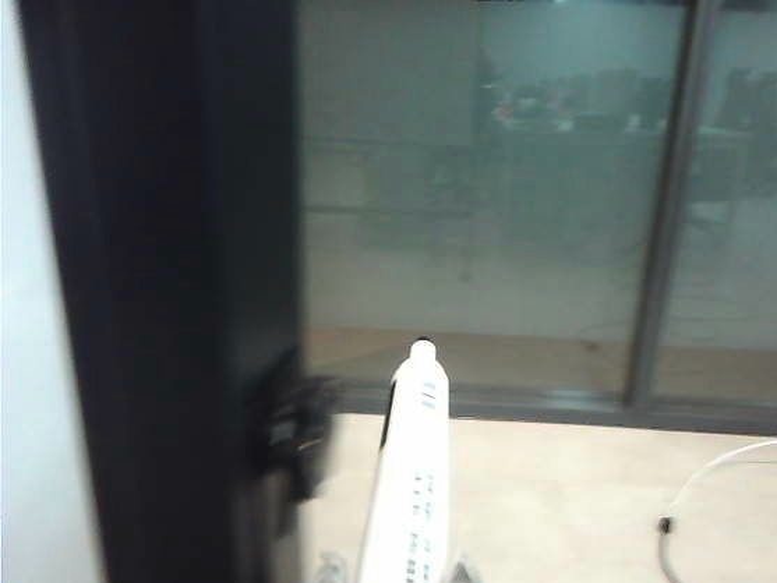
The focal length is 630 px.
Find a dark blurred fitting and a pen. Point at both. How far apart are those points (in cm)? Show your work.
Dark blurred fitting: at (286, 433), depth ≈ 11.7 cm
Pen: at (409, 488), depth ≈ 11.4 cm
Gap in the image plane ≈ 2.5 cm
Depth gap = 11.7 - 11.4 = 0.3 cm
Straight-line distance = √(gap in the image plane² + depth gap²) = √(2.5² + 0.3²) = 2.5 cm
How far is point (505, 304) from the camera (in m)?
1.726
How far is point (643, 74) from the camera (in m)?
1.529
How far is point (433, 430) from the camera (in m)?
0.134
